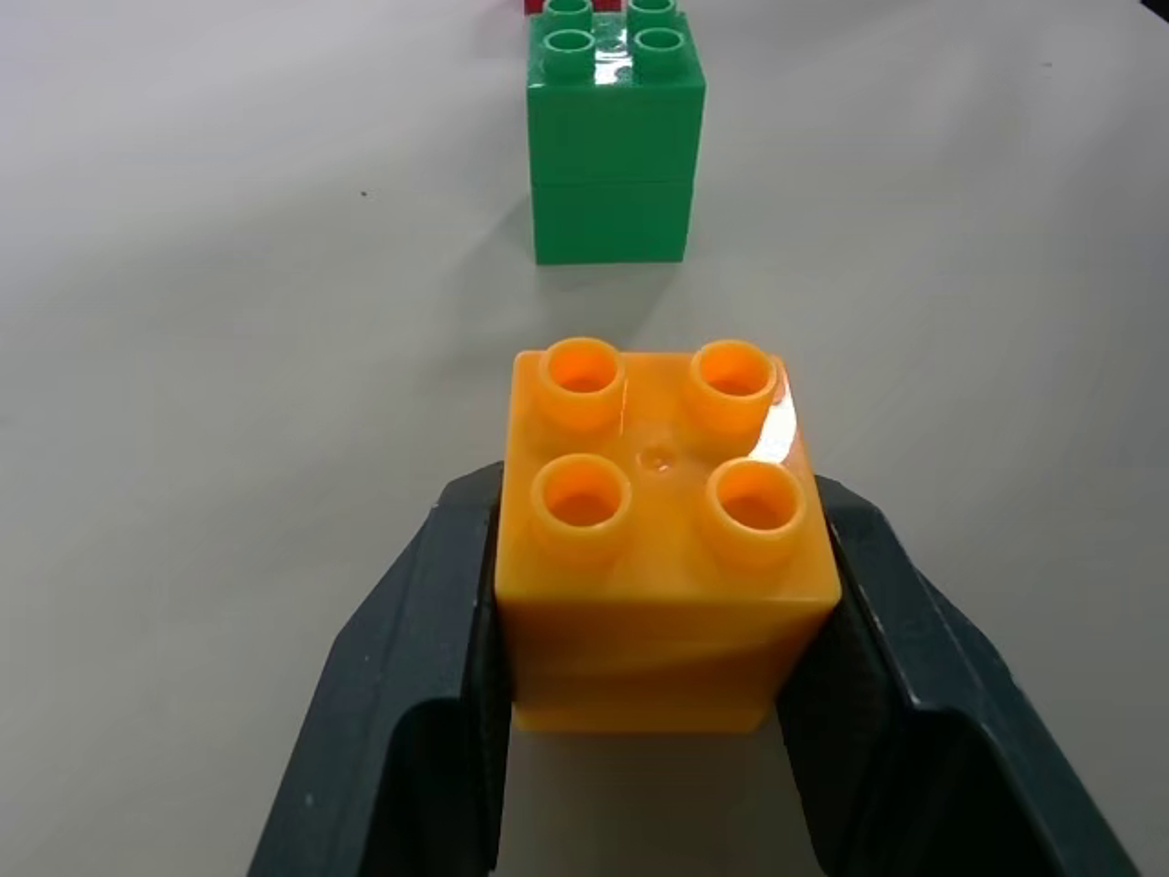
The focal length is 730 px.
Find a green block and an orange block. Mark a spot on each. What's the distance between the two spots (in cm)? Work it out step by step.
Green block: pixel (607, 220), depth ≈ 15.1 cm
Orange block: pixel (667, 583), depth ≈ 6.7 cm
Offset in the image plane ≈ 6.0 cm
Depth offset = 15.1 − 6.7 = 8.4 cm
Distance = √(offset in the image plane² + depth offset²) = √(6.0² + 8.4²) = 10.3 cm
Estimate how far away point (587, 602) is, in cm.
6.6
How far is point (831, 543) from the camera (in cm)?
7.5
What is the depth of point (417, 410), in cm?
13.4
